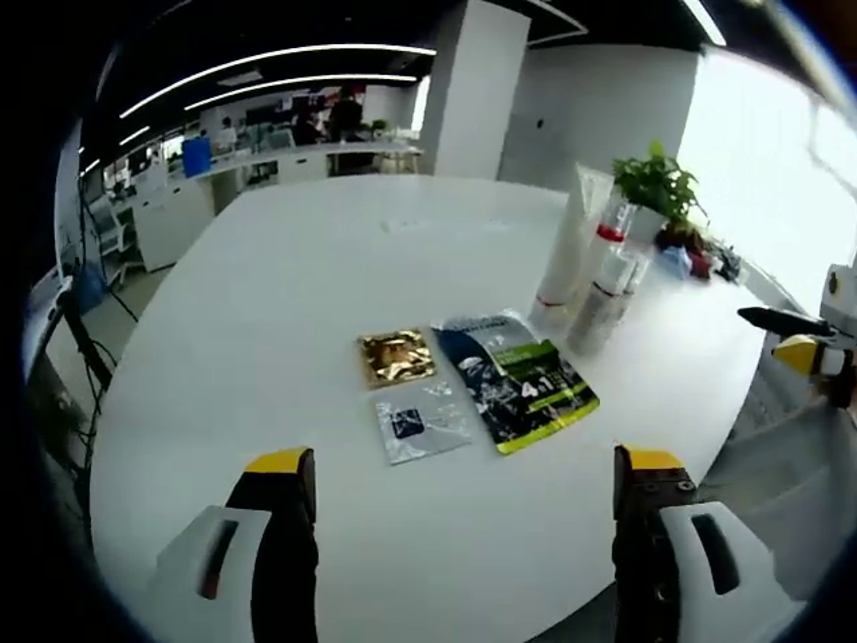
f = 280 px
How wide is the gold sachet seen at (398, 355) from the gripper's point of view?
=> Approximately 62 mm
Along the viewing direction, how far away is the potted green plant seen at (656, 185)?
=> Approximately 661 mm
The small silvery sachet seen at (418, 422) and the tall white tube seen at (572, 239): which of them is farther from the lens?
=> The tall white tube
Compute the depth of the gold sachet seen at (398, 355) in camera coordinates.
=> Approximately 255 mm
